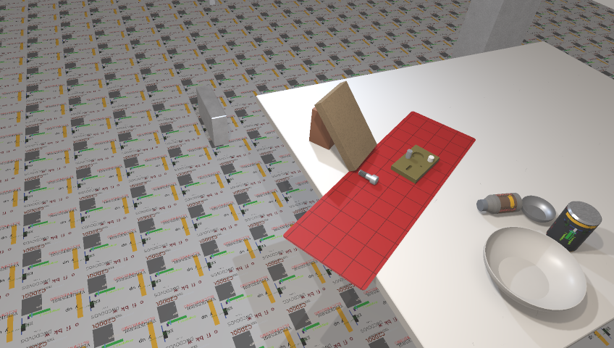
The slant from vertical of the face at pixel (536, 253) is 56 deg.
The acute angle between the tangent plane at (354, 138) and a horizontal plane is 51 deg.
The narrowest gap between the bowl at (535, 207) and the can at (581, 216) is 0.010 m.
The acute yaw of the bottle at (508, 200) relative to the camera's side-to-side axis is 10 deg.
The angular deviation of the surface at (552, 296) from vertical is 62 deg.
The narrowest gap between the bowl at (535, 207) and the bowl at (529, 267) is 0.076 m.
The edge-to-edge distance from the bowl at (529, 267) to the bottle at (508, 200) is 0.073 m.
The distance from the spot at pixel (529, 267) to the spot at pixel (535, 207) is 0.207 m.
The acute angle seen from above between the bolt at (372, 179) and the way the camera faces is 58 deg.
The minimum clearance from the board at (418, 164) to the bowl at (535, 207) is 0.242 m.
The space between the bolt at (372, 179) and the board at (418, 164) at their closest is 0.069 m.
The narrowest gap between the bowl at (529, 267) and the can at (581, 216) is 0.039 m.
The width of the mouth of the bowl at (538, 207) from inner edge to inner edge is 0.083 m.
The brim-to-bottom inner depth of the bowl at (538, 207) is 0.021 m.
